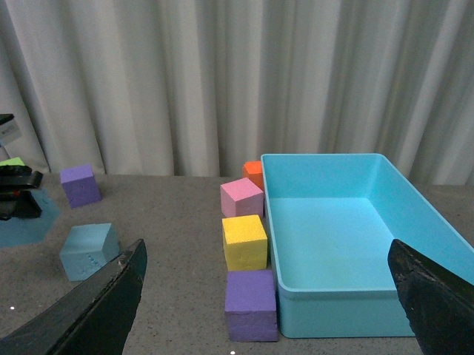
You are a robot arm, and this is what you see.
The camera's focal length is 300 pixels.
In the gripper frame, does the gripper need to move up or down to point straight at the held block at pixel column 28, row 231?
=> down
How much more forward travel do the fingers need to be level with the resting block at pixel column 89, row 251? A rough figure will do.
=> 23 centimetres
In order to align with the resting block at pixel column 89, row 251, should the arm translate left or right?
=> left
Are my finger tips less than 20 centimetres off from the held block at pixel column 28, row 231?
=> no
